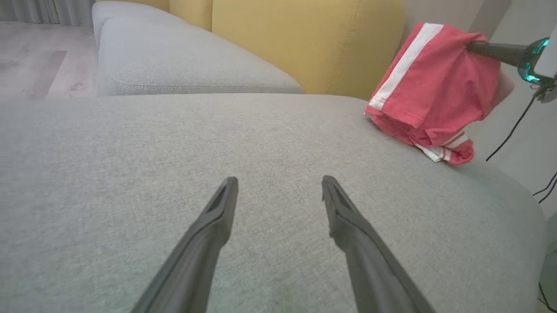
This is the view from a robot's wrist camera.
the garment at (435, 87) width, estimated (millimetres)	156
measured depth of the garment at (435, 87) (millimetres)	297
